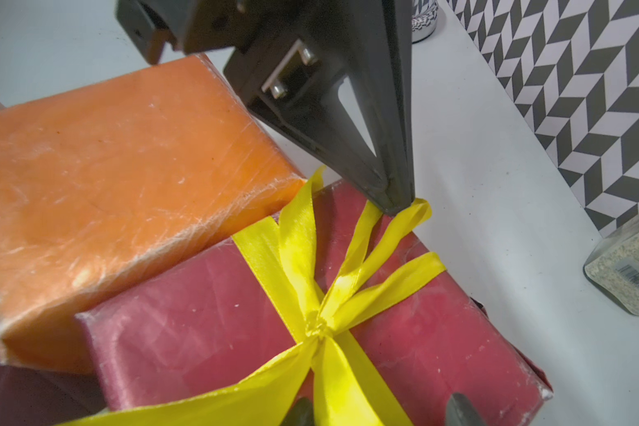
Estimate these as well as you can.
Input: The dark red gift box at x=417, y=341: move left or right to align with the gripper?
Output: Left.
Input: Looking at this image, is the dark red gift box at x=417, y=341 placed to the right or the left of the yellow ribbon bow at x=319, y=329?
Output: Right.
Input: Quick one: down or up in the image to get the gripper clear of the yellow ribbon bow at x=319, y=329?
Output: Down.
